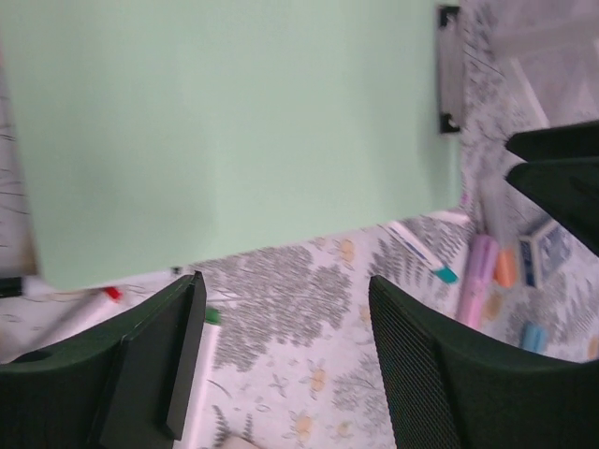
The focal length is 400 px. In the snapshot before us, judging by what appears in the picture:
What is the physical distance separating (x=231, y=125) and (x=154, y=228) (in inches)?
2.87

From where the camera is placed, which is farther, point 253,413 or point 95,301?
point 253,413

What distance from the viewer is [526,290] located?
0.474m

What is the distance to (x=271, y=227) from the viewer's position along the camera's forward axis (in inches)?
10.08

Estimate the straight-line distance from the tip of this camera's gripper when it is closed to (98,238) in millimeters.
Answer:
106

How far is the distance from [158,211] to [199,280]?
84 mm

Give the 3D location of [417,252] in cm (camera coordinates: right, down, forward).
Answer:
(9.8, 2.3, 33.5)

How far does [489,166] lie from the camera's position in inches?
15.68

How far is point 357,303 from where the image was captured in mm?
310

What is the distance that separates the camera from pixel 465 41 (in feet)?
1.167

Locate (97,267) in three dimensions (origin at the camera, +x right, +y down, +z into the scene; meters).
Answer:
(-0.100, 0.021, 0.197)

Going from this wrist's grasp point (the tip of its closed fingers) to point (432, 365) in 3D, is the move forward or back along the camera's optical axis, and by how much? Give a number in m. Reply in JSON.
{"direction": "back", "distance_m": 0.066}

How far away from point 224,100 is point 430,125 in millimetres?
186

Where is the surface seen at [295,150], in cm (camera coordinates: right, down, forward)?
(-0.3, -4.8, 26.0)

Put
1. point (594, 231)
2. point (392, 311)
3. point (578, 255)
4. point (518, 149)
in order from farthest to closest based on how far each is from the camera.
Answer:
point (578, 255) → point (518, 149) → point (594, 231) → point (392, 311)

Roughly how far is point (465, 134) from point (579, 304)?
14.89 inches

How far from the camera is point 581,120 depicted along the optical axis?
1.675 ft

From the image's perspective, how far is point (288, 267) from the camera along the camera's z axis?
267 mm

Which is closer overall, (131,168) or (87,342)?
(87,342)

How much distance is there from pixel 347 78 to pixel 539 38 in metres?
0.193

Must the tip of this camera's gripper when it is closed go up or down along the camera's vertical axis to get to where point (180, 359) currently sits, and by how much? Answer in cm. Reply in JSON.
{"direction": "down", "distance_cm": 1.9}

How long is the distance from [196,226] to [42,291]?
0.265ft

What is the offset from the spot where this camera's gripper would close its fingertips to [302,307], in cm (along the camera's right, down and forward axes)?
(0.8, 3.7, 12.9)

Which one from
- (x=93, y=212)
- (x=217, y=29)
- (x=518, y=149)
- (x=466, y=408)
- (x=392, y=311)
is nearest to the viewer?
(x=466, y=408)

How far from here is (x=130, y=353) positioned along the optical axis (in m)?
0.079

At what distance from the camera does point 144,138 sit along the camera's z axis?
0.671 ft
